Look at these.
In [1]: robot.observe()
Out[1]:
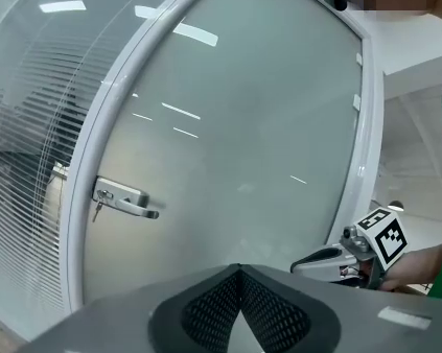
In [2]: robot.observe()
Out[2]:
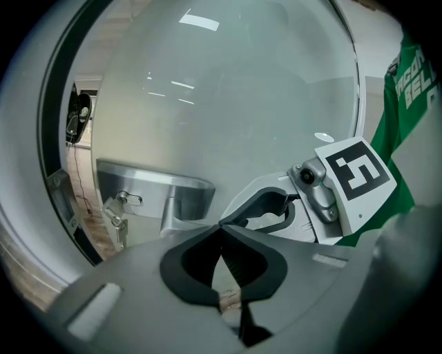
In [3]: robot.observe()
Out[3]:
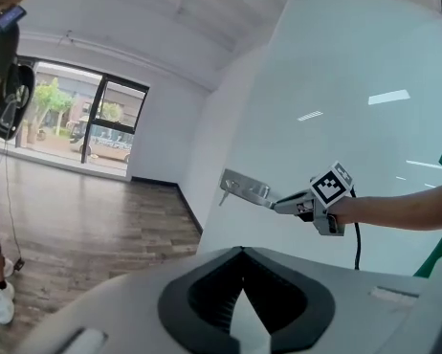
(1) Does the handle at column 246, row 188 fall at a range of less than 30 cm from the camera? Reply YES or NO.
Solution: NO
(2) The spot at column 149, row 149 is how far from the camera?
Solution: 266.9 cm
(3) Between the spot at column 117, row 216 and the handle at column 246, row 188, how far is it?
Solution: 183.3 cm
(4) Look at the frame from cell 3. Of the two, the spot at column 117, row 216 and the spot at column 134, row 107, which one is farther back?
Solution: The spot at column 134, row 107
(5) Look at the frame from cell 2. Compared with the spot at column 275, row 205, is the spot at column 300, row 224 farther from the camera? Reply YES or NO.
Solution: NO
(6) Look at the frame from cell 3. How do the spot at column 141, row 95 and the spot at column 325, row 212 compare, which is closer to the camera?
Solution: The spot at column 325, row 212
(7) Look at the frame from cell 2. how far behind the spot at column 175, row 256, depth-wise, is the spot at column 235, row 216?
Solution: 5.2 cm
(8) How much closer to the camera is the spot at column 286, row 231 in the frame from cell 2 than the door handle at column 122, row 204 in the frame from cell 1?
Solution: 30.4 cm
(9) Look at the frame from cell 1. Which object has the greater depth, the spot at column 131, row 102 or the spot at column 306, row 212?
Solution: The spot at column 306, row 212
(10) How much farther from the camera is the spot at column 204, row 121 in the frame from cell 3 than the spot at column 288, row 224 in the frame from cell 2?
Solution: 249.2 cm
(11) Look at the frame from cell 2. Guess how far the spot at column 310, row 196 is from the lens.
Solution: 9.2 cm
